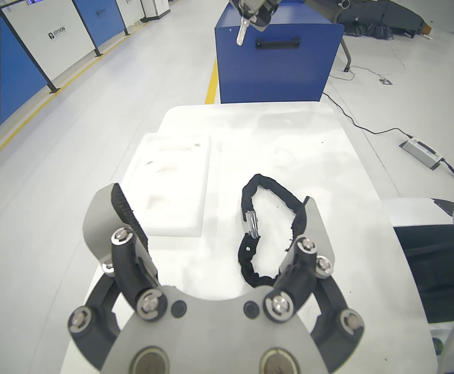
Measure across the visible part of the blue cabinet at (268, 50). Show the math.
True span ~ 40.1 cm
Edge pixels: (216, 52), (337, 49)
Span in pixels = sqrt((337 - 216)**2 + (52 - 49)**2) = 121 px
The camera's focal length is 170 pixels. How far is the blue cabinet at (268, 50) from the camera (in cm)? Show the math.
Depth = focal length * true span / span in pixels = 170 * 40.1 / 121 = 56.3 cm
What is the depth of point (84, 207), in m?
1.157
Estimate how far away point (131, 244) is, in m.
0.082
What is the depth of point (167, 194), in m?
0.380
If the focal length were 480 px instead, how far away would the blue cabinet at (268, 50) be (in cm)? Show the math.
Depth = focal length * true span / span in pixels = 480 * 40.1 / 121 = 159.1 cm
